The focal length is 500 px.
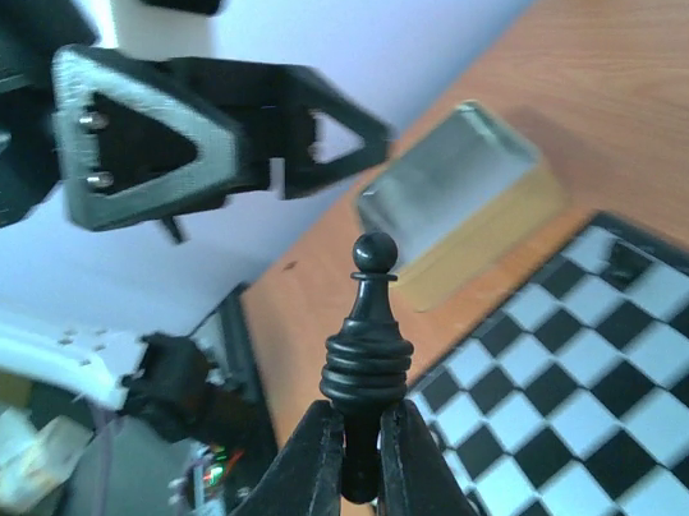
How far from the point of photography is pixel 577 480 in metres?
0.284

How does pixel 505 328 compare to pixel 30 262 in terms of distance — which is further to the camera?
pixel 30 262

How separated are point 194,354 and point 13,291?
1.377 ft

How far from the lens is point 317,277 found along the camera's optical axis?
2.184 ft

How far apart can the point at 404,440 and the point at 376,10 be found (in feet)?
2.484

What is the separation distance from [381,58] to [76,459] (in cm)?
82.1

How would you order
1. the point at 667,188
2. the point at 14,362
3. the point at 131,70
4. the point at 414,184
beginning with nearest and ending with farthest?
the point at 131,70, the point at 667,188, the point at 14,362, the point at 414,184

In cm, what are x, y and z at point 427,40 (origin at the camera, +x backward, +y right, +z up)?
(-75.9, 12.8, 33.6)

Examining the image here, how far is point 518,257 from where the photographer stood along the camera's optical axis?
442mm

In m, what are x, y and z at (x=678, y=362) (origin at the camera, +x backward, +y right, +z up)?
(-0.284, 0.194, -0.061)

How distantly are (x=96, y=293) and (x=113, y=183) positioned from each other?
0.673 meters

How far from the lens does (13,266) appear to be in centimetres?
73.1

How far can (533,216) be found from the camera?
1.433 feet

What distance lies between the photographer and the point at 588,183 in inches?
17.16

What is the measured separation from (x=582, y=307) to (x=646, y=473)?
0.388 ft

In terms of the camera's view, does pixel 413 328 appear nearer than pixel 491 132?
Yes

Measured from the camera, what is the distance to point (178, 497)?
1.857 ft

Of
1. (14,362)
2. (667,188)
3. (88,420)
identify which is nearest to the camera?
(667,188)

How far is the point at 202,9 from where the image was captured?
0.216m

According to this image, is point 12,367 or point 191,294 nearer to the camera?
point 12,367

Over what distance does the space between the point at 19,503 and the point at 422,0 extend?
3.350 ft

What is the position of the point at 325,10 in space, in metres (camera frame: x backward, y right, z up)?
(-0.703, -0.027, 0.352)

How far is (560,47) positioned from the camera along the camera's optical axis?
598 millimetres
